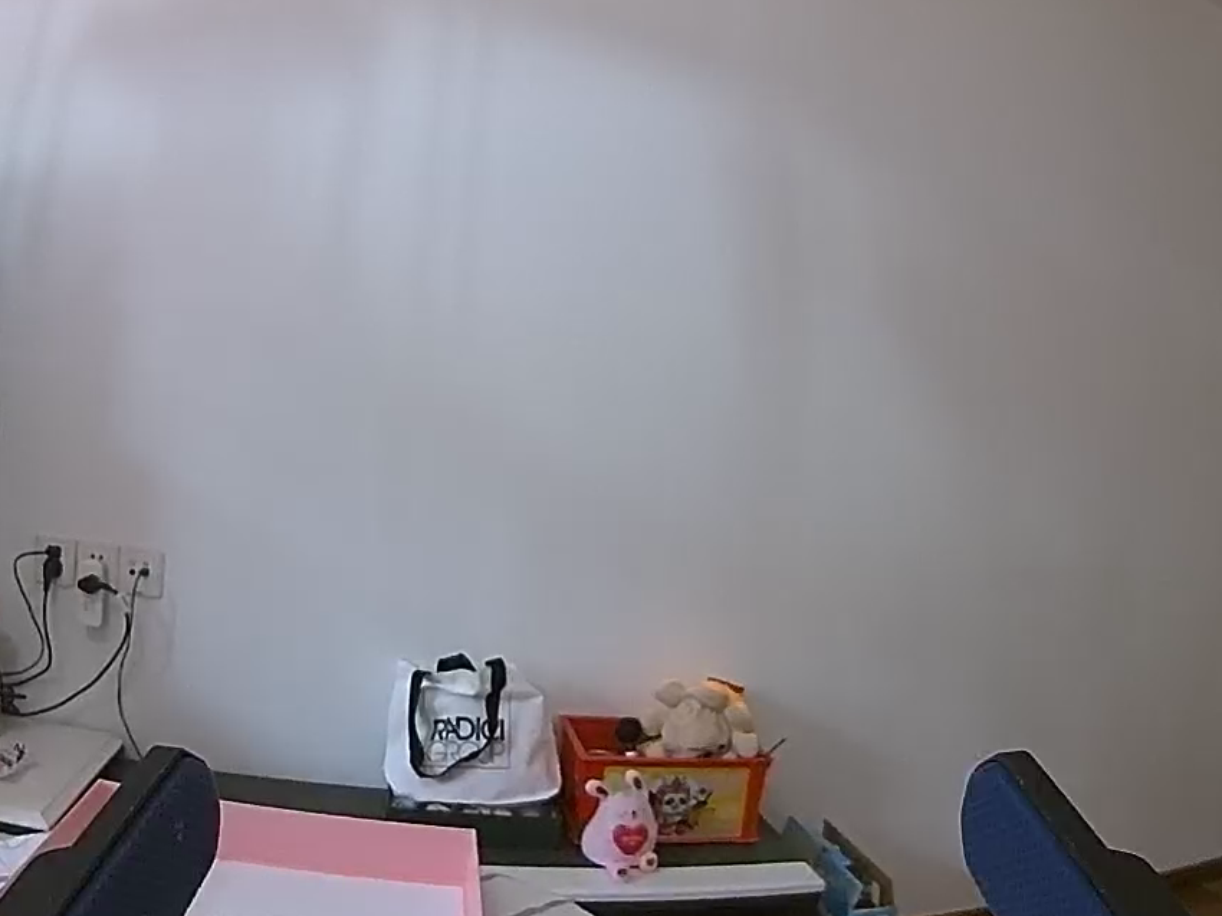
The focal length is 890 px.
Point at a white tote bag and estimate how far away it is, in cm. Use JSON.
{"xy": [470, 735], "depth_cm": 142.5}
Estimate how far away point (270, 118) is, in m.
1.435
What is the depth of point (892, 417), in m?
1.691
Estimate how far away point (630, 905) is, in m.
1.260
